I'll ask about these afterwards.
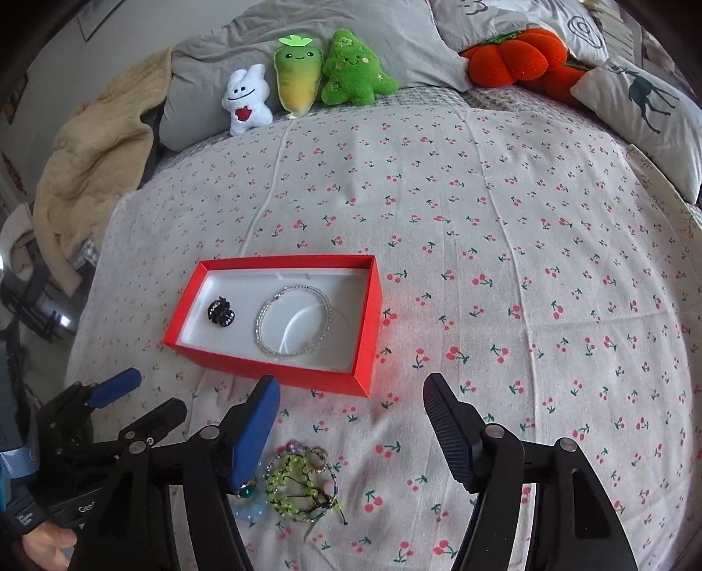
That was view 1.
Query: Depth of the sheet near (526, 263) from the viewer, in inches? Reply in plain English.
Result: Along the camera's viewing axis, the sheet near (526, 263) is 8.7 in out.
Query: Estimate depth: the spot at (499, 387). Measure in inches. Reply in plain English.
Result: The distance between the lens and the spot at (499, 387) is 6.9 in.
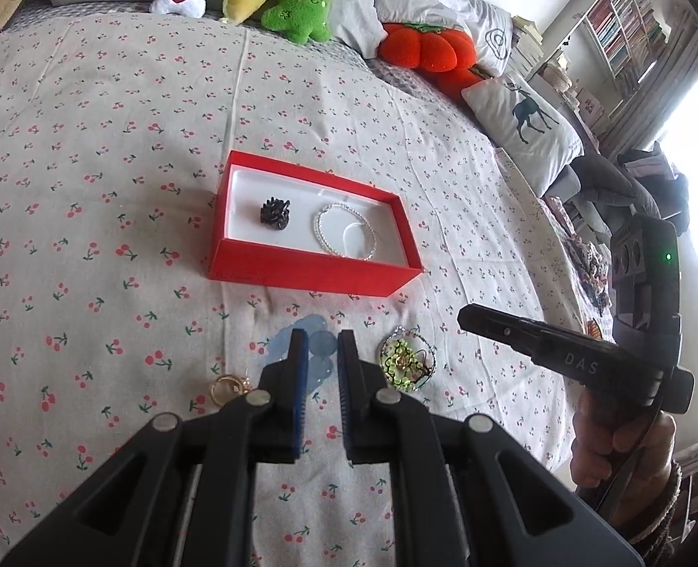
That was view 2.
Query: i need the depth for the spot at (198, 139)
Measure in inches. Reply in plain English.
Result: The distance from the camera to the spot at (198, 139) is 10.3 in.
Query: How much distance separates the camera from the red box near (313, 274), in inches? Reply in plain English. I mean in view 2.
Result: The red box near (313, 274) lies at roughly 9.5 in from the camera.
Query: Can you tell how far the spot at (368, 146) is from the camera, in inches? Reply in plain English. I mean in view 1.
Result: The image puts the spot at (368, 146) at a depth of 13.0 in.
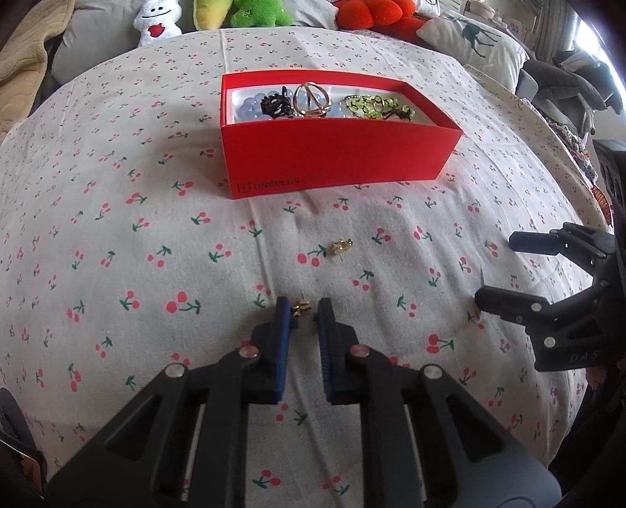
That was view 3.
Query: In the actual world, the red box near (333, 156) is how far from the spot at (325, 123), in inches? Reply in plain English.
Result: Straight-line distance, the red box near (333, 156) to the spot at (325, 123): 1.0 in.
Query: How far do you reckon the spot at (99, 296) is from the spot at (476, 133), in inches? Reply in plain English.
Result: In the real scene, the spot at (99, 296) and the spot at (476, 133) are separated by 18.2 in, point to point.
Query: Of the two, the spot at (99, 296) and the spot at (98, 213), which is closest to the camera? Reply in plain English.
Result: Looking at the spot at (99, 296) and the spot at (98, 213), what sits nearer the lens is the spot at (99, 296).
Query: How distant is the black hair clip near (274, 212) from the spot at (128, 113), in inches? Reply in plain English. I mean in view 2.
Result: Between the spot at (128, 113) and the black hair clip near (274, 212), the distance is 8.6 in.
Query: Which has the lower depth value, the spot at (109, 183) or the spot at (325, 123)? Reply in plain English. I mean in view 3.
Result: Comparing how far the spot at (109, 183) and the spot at (325, 123) are from the camera, the nearer is the spot at (325, 123).
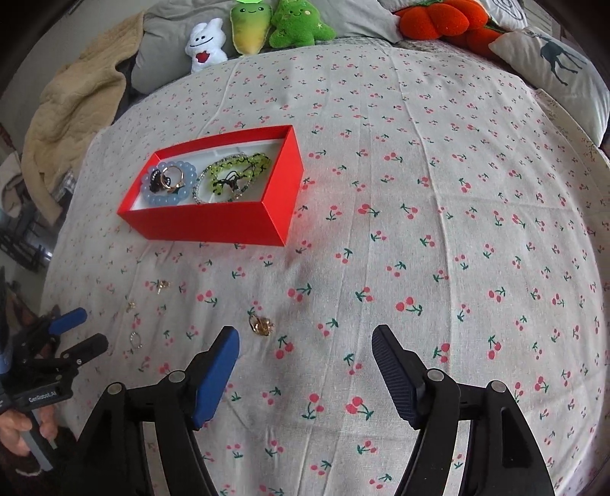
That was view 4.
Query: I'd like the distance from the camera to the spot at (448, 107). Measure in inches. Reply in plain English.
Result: The depth of the spot at (448, 107) is 9.3 in.
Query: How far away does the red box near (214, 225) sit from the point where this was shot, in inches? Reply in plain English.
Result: From where the picture was taken, the red box near (214, 225) is about 7.0 in away.
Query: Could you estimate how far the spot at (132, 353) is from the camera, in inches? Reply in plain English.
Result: Relative to the camera, the spot at (132, 353) sits at a depth of 6.7 in.
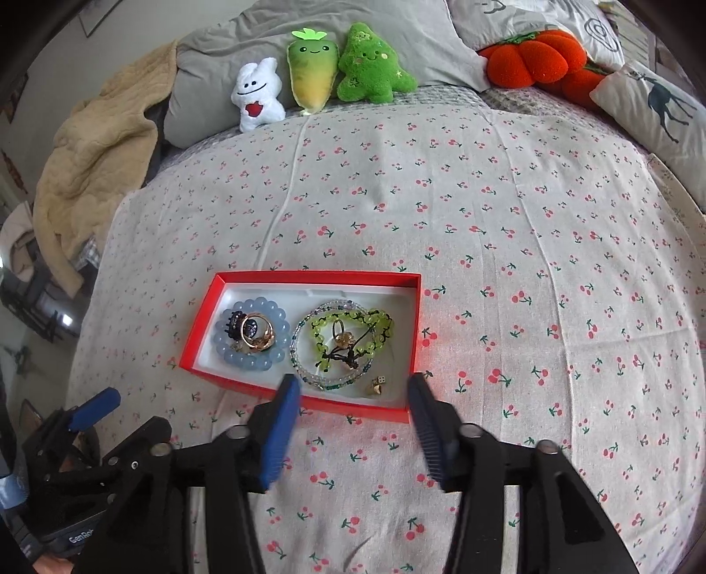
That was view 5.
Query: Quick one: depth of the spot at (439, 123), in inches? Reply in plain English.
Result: The camera is separated from the spot at (439, 123) by 12.2 in.
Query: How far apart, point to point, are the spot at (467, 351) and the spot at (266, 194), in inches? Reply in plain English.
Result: As the crow flies, the spot at (467, 351) to the spot at (266, 194) is 12.8 in.
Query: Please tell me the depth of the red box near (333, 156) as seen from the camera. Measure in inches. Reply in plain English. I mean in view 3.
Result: From the lens, the red box near (333, 156) is about 5.7 in away.
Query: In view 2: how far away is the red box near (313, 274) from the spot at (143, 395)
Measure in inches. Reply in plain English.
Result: Going straight from the spot at (143, 395) to the red box near (313, 274) covers 6.2 in.
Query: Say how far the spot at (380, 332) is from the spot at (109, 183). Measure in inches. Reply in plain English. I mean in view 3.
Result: A string stretched from the spot at (380, 332) to the spot at (109, 183) would measure 8.7 in.
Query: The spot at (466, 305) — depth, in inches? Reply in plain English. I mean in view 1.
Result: The depth of the spot at (466, 305) is 8.6 in.
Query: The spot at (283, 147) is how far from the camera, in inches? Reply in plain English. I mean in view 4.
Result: The range from the camera to the spot at (283, 147) is 6.4 in.
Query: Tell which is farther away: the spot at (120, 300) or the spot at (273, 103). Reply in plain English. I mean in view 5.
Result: Of the spot at (120, 300) and the spot at (273, 103), the more distant from the viewpoint is the spot at (273, 103).
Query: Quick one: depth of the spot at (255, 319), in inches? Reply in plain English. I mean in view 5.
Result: The camera sees the spot at (255, 319) at a depth of 8.1 in.
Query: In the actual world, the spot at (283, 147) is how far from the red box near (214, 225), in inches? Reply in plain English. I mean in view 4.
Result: The distance of the spot at (283, 147) from the red box near (214, 225) is about 3.3 in.
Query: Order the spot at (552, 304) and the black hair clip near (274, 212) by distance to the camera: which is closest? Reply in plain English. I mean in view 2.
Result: Comparing the spot at (552, 304) and the black hair clip near (274, 212), the smaller distance from the camera belongs to the black hair clip near (274, 212).
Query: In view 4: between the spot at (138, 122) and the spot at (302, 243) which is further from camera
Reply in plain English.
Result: Of the spot at (138, 122) and the spot at (302, 243), the one farther from the camera is the spot at (138, 122).
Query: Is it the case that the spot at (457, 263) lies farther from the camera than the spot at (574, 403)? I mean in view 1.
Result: Yes.
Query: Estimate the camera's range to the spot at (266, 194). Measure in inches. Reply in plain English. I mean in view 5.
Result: The spot at (266, 194) is at a depth of 13.6 in.
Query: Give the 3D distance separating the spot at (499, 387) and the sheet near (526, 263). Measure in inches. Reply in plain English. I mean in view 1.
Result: The actual distance between the spot at (499, 387) and the sheet near (526, 263) is close to 5.0 in.
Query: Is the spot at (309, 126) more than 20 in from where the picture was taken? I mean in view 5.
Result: No.
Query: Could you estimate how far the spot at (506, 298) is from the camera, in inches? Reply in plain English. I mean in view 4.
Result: In camera coordinates, the spot at (506, 298) has a depth of 5.3 in.
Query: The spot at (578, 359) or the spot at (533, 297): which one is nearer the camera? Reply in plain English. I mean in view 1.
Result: Looking at the spot at (578, 359) and the spot at (533, 297), the camera sits closer to the spot at (578, 359).
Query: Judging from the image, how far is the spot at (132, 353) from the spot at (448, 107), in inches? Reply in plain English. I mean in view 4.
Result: The direct distance between the spot at (132, 353) and the spot at (448, 107) works out to 19.6 in.
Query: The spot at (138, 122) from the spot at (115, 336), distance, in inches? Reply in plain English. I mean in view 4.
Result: From the spot at (138, 122) to the spot at (115, 336) it is 19.2 in.
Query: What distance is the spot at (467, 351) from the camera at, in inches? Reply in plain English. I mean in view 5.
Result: The spot at (467, 351) sits 7.8 in from the camera.
